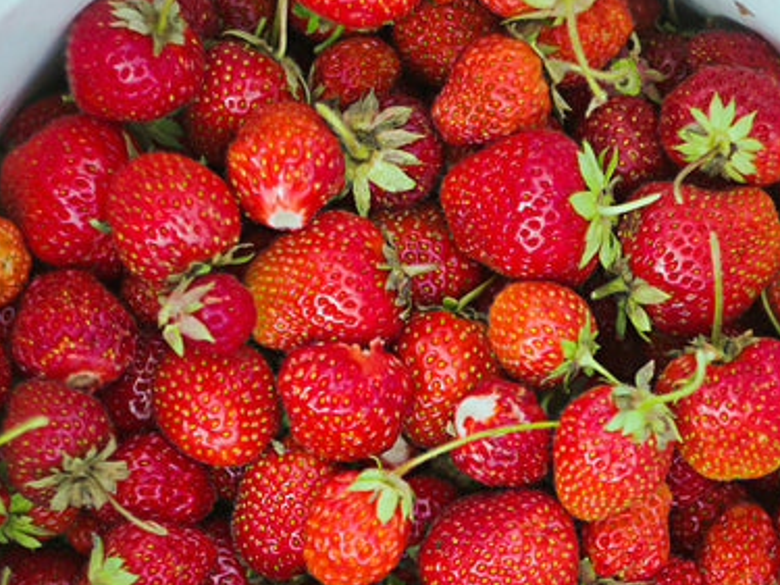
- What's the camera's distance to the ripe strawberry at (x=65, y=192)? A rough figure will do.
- 42 cm
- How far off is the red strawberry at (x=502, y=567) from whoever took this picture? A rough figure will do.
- 43 cm
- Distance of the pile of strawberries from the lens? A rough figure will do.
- 45 cm
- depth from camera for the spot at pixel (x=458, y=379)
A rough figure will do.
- 44 cm
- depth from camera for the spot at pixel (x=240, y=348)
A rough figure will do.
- 44 cm
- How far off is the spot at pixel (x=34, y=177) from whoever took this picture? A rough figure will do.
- 42 cm
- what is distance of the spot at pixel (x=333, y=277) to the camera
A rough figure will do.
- 43 cm
